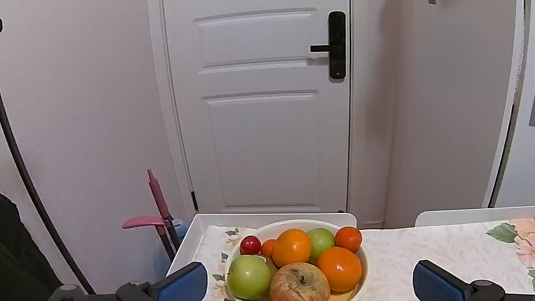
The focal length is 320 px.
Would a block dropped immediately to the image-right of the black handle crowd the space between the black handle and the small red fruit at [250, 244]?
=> no
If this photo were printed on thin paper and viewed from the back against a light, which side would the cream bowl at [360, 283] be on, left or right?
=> left
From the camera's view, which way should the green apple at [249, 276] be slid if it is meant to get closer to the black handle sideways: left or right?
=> right
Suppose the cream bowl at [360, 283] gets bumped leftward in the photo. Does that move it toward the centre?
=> yes
